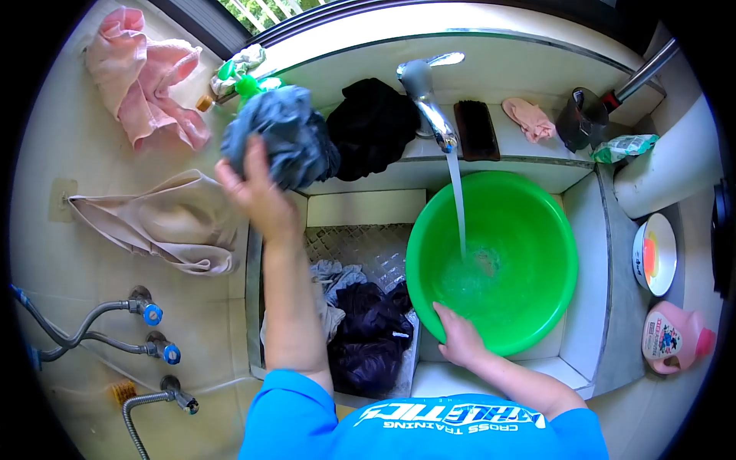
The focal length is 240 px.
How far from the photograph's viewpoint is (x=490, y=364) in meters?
0.33

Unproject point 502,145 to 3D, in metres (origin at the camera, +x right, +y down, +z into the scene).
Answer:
(0.240, -0.169, 0.359)

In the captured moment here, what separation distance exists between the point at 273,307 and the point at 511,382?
14.74 inches

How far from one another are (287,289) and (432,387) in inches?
13.92

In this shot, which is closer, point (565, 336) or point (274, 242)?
point (274, 242)

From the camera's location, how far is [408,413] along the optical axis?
208mm

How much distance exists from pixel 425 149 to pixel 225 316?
530mm

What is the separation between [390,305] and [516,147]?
1.226 ft

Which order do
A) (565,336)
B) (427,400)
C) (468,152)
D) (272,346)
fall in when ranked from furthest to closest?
(565,336), (468,152), (272,346), (427,400)

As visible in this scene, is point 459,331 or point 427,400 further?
point 459,331

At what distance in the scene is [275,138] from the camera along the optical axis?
0.20 metres

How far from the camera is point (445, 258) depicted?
0.54 meters

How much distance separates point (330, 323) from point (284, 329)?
0.13 meters

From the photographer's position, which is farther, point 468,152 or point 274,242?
point 468,152

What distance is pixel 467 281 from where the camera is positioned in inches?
20.67

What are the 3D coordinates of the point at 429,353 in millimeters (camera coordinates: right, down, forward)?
(149, 297, 541)

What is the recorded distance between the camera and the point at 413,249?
0.45m

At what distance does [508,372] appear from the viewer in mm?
293

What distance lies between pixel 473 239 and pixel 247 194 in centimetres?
48.3

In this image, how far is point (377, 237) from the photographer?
58.7 cm

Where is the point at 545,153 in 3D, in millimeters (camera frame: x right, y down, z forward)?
(332, -161, 336)

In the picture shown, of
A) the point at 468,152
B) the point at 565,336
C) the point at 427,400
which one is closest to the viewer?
the point at 427,400

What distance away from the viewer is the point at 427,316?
43.3 cm
